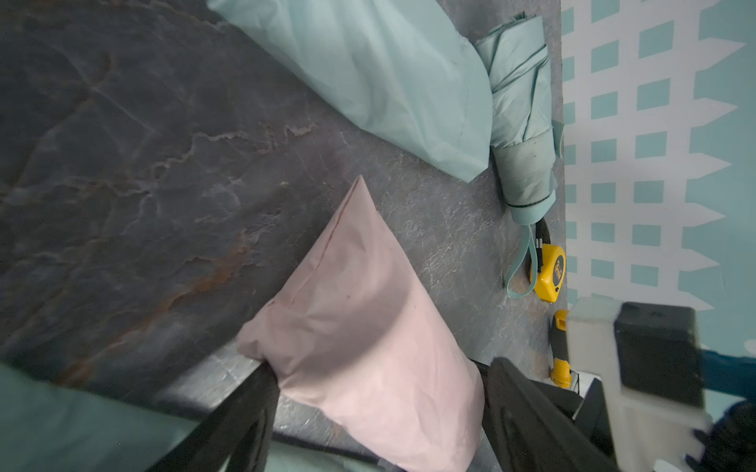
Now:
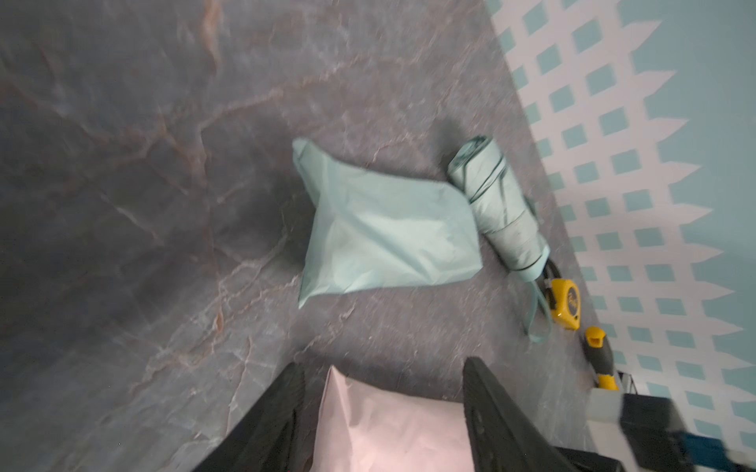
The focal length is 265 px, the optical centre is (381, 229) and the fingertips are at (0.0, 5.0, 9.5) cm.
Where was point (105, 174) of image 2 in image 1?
out of view
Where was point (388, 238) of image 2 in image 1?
[391, 34]
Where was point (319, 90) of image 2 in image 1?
out of view
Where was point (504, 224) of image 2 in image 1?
[522, 138]
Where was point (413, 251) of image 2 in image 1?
[415, 85]
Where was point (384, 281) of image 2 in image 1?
[368, 115]
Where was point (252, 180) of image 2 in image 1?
out of view
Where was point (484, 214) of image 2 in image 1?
[502, 115]
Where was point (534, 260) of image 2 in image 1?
[539, 198]
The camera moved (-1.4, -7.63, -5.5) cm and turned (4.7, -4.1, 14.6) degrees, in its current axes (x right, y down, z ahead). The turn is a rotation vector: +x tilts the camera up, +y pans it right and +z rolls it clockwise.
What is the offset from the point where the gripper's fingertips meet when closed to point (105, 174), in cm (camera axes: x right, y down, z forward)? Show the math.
Match in image 1: out of view, so can't triangulate
Estimated depth ≈ 11.9 cm
Right of the camera ≈ -12.5 cm
Down from the camera ≈ -2.3 cm
From the fingertips = (right, down, depth) − fingertips = (-12.5, -2.3, 11.9) − (0.0, 5.0, 9.5) = (-12.5, -7.3, 2.4) cm
If I closed now, would that point be between the fingertips? no
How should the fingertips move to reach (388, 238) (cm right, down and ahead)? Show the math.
Match in image 1: (391, 34)
Lens distortion: small
Corrected for the turn = (391, 34) rotated by (-4.7, 4.1, -14.6) degrees = (365, 67)
Parallax in y = 67 − 238 = -171 px
Pixels from centre = 67 − 229 = -162 px
Depth = (focal length × move down − pixels from centre × move ahead) / parallax = (265 × (-7.63) − (-162) × (-5.5)) / (-171) = (-2021.95 − 891) / (-171) = -2912.95 / (-171) = 17.0 cm
Right of the camera = (x − centre x) × depth / focal length = (388 − 381) × 17.0 / 265 = 0.4 cm
Down from the camera = (y − centre y) × depth / focal length = (238 − 229) × 17.0 / 265 = 0.6 cm
From the fingertips = (right, down, depth) − fingertips = (0.4, 0.6, 17.0) − (0.0, 5.0, 9.5) = (0.4, -4.4, 7.5) cm
If I closed now, would that point be between the fingertips? no
